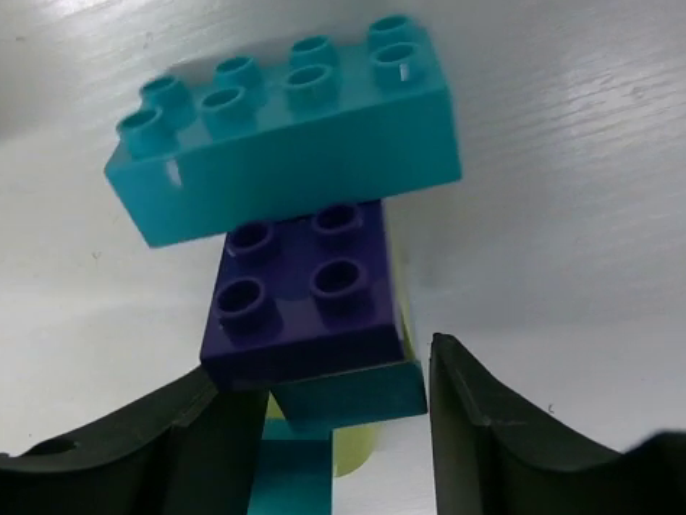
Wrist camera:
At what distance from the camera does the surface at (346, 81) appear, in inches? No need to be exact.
4 inches.
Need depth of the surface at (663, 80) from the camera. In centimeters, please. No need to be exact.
13 centimeters.
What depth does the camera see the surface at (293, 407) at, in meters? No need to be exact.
0.12 meters.
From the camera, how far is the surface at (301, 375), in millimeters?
91 millimeters.
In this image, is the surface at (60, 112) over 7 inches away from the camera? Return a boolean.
False
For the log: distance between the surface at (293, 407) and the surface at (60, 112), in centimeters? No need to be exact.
8 centimeters.
